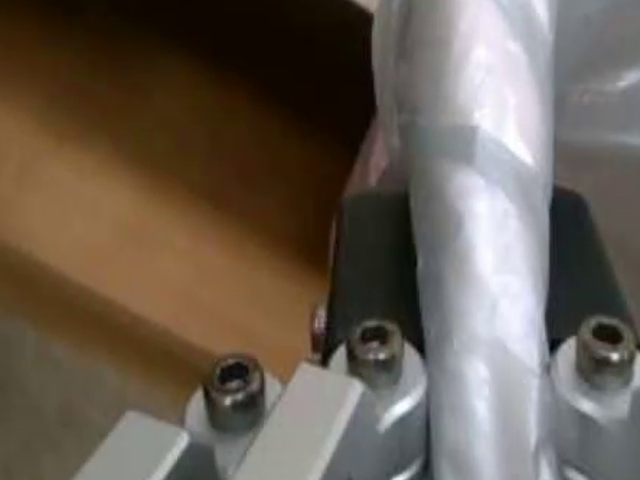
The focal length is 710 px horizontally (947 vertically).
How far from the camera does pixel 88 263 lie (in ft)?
1.426

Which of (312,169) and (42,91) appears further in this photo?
(312,169)

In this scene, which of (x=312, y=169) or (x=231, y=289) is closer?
(x=231, y=289)

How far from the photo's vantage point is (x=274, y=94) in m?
0.575

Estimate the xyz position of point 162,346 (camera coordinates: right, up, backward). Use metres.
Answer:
(-0.094, -0.047, -0.439)

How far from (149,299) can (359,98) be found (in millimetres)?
258

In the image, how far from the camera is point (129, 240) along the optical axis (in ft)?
1.487

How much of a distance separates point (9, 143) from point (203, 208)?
0.404ft

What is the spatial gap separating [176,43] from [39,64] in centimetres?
10.5

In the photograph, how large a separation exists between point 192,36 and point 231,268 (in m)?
0.172

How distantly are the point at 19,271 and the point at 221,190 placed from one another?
0.441 feet

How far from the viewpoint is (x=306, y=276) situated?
0.497 metres

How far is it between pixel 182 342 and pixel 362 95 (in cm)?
26.4

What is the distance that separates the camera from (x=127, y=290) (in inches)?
17.13

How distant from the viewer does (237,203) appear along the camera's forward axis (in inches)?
19.84

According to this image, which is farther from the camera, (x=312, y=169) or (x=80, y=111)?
(x=312, y=169)

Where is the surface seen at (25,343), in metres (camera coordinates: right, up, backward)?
(-0.184, -0.048, -0.464)

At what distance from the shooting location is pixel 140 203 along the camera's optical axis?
1.537 feet

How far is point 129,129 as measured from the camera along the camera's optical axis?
0.494m

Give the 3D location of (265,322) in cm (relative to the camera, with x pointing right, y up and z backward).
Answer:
(-3.4, -3.9, -46.5)

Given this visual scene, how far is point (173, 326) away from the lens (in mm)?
437
